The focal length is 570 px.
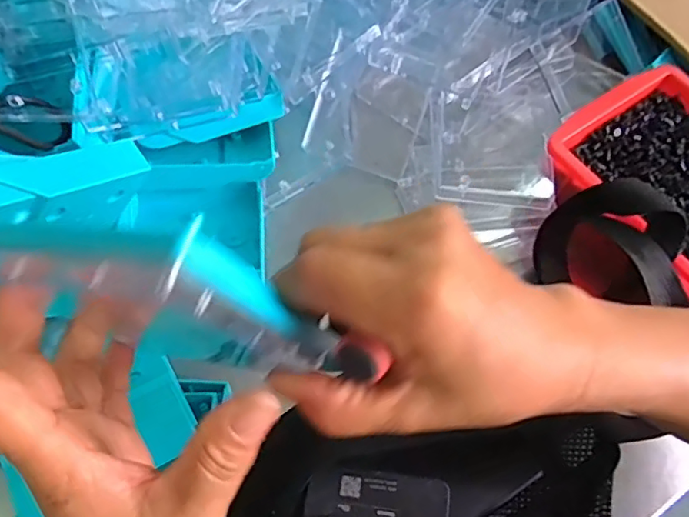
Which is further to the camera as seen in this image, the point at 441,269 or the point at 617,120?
the point at 617,120

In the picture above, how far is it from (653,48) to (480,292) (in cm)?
43.3

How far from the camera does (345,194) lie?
485mm

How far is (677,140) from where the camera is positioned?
1.480ft

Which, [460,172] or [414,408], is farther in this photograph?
[460,172]

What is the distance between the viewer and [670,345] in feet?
0.789

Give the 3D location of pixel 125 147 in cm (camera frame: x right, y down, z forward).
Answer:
(-13.4, -6.5, 36.1)

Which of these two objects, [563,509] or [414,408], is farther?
[563,509]

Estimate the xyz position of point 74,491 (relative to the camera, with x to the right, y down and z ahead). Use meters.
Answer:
(-0.086, 0.075, 0.172)

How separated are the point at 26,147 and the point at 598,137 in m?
0.396

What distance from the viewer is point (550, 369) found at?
8.10 inches

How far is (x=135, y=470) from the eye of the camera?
0.182m

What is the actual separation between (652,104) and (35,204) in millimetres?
436

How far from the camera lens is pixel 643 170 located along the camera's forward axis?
17.44 inches

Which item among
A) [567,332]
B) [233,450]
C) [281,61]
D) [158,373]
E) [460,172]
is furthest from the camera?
[281,61]

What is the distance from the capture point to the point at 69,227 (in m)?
0.339

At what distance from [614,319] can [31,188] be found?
11.35 inches

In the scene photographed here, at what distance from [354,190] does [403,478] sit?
0.256m

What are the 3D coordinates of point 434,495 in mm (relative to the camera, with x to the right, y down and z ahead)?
(49, 130, 297)

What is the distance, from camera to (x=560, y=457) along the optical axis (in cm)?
36.9

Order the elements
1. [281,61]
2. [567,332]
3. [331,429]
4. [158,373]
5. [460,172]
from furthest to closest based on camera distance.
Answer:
[281,61] > [460,172] > [158,373] > [567,332] > [331,429]

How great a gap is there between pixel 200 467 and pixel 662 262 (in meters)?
0.325

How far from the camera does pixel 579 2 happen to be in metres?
0.501
